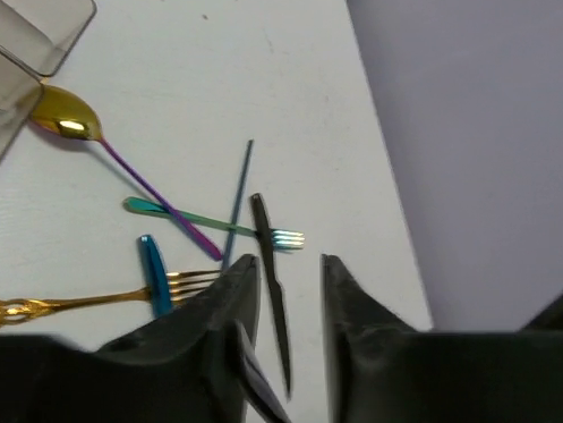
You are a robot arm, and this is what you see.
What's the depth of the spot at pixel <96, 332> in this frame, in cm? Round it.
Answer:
~32 centimetres
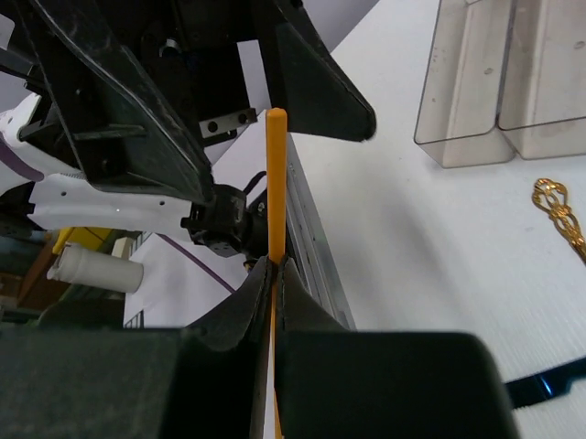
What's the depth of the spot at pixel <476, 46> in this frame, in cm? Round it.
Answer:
~41 centimetres
